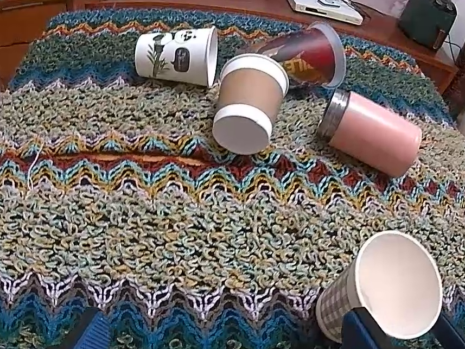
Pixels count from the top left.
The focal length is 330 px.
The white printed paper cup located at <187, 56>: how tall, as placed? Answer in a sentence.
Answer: In this pose, the height of the white printed paper cup located at <187, 56> is 6 centimetres.
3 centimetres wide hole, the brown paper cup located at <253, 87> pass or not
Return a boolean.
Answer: false
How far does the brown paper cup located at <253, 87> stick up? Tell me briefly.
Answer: The brown paper cup located at <253, 87> stands 7 centimetres high.
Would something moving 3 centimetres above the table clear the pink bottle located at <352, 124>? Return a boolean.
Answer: false
